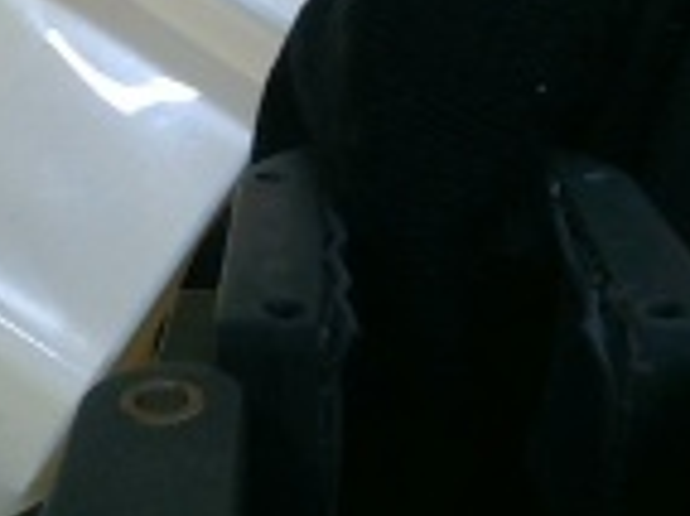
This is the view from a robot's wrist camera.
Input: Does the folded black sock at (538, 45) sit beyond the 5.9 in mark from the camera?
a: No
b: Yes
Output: a: No
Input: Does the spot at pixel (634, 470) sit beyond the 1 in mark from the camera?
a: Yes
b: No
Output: a: Yes
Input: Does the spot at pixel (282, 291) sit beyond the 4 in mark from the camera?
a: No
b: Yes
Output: a: No
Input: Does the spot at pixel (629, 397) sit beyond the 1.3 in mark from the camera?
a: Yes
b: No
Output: a: Yes
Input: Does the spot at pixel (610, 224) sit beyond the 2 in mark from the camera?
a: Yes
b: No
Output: a: Yes
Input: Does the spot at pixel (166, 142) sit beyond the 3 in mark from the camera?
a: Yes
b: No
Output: a: Yes
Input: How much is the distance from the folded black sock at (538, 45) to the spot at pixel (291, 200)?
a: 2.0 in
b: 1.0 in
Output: b: 1.0 in
